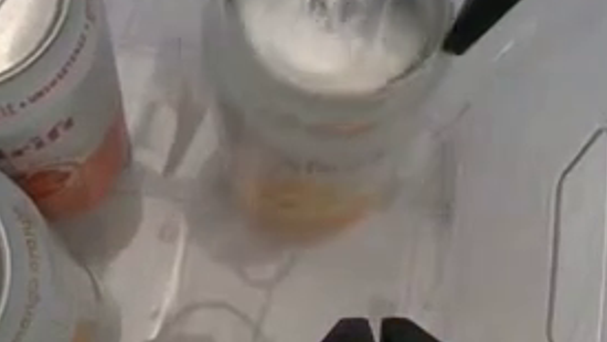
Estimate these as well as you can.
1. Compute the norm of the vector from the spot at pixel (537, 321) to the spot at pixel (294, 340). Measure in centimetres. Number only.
10
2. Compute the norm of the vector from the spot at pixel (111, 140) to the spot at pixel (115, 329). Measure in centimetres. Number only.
8
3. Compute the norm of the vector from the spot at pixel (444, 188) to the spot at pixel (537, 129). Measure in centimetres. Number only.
5
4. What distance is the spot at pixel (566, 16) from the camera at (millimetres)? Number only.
336
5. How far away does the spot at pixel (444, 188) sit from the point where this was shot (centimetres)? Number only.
30
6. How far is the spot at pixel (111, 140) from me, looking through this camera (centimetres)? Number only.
23
